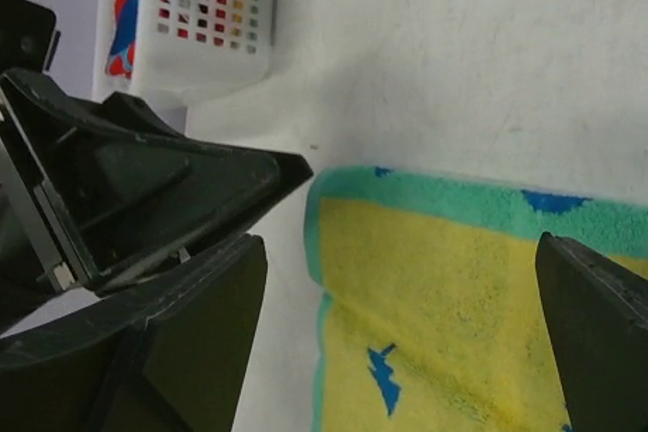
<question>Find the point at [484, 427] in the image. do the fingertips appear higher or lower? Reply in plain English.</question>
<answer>In the image, the fingertips appear higher than the point at [484, 427].</answer>
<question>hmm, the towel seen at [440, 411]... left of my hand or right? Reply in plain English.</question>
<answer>For alignment with the towel, the direction of travel is right.</answer>
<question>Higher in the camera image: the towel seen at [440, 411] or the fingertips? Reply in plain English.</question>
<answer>In the camera image, the fingertips appear higher than the towel seen at [440, 411].</answer>
